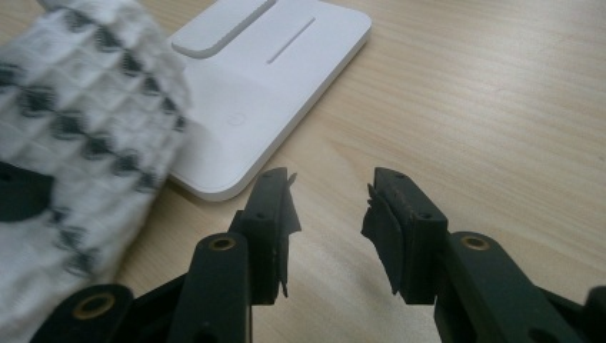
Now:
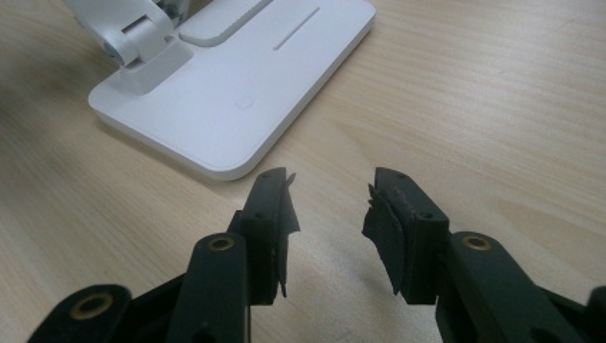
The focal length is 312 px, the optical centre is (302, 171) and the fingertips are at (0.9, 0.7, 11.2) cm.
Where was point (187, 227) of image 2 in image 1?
[176, 249]
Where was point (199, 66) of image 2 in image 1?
[191, 79]
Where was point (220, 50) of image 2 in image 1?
[213, 63]
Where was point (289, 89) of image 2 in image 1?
[282, 106]
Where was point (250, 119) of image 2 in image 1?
[242, 137]
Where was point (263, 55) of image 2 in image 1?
[256, 68]
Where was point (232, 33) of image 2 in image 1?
[225, 44]
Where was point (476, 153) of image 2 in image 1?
[470, 176]
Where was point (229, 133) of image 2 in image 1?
[220, 152]
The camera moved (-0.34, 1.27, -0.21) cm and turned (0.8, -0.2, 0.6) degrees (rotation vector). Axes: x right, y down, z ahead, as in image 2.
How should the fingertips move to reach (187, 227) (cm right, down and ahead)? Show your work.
Match in image 1: (176, 249)
Lens distortion: small
Without the rotation = (176, 249) rotated by (-0.8, 0.2, -0.6) degrees = (178, 255)
Disparity in y = 255 − 227 = 28 px
Pixels from centre = 255 − 171 = 84 px
Depth = (focal length × move down − pixels from centre × move ahead) ÷ disparity = (312 × 1.27 − 84 × (-0.21)) ÷ 28 = (396.24 − (-17.64)) ÷ 28 = 413.88 ÷ 28 = 14.8 cm
Right of the camera = (x − centre x) × depth ÷ focal length = (187 − 302) × 14.8 ÷ 312 = -5.5 cm
Down from the camera = (y − centre y) × depth ÷ focal length = (227 − 171) × 14.8 ÷ 312 = 2.7 cm
From the fingertips = (right, down, depth) − fingertips = (-5.5, 2.7, 14.8) − (0.9, 0.7, 11.2) = (-6.4, 2.0, 3.6) cm
Would the fingertips close on that exact spot? no
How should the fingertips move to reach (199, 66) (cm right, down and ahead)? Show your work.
Match in image 1: (191, 79)
Lens distortion: small
Without the rotation = (191, 79) rotated by (-0.8, 0.2, -0.6) degrees = (192, 85)
Disparity in y = 85 − 66 = 19 px
Pixels from centre = 85 − 171 = -86 px
Depth = (focal length × move down − pixels from centre × move ahead) ÷ disparity = (312 × 1.27 − (-86) × (-0.21)) ÷ 19 = (396.24 − 18.06) ÷ 19 = 378.18 ÷ 19 = 19.9 cm
Right of the camera = (x − centre x) × depth ÷ focal length = (199 − 302) × 19.9 ÷ 312 = -6.6 cm
Down from the camera = (y − centre y) × depth ÷ focal length = (66 − 171) × 19.9 ÷ 312 = -6.7 cm
From the fingertips = (right, down, depth) − fingertips = (-6.6, -6.7, 19.9) − (0.9, 0.7, 11.2) = (-7.5, -7.4, 8.7) cm
Would the fingertips close on that exact spot? no
